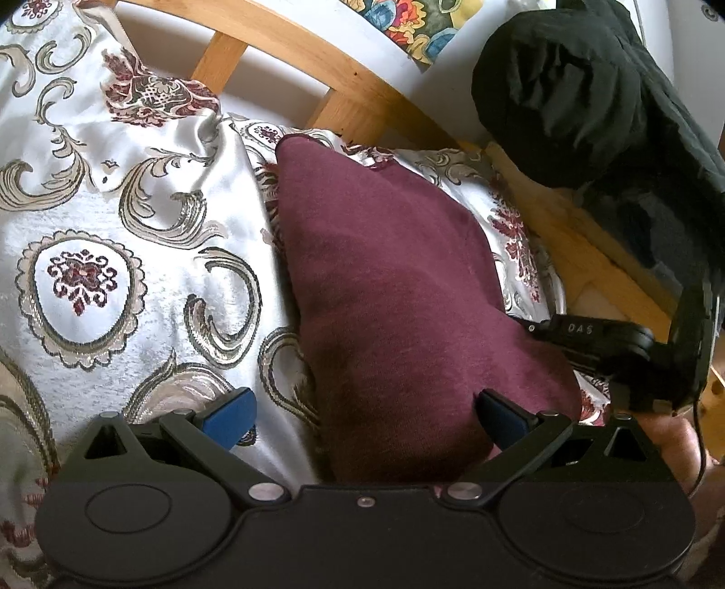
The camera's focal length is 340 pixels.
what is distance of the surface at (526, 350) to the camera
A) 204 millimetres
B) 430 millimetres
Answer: A
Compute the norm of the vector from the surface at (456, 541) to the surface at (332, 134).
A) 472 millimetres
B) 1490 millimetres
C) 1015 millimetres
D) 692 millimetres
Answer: A
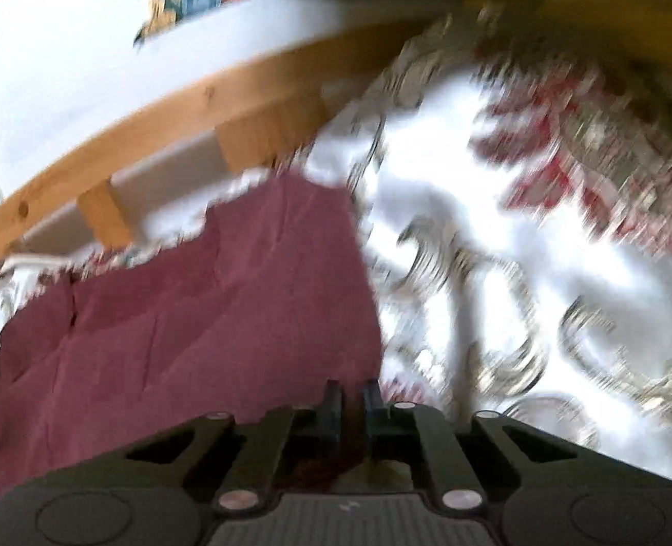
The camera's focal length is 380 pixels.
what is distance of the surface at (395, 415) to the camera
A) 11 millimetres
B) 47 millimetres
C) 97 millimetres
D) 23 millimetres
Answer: C
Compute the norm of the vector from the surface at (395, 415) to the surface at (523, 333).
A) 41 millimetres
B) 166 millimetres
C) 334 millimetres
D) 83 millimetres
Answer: D
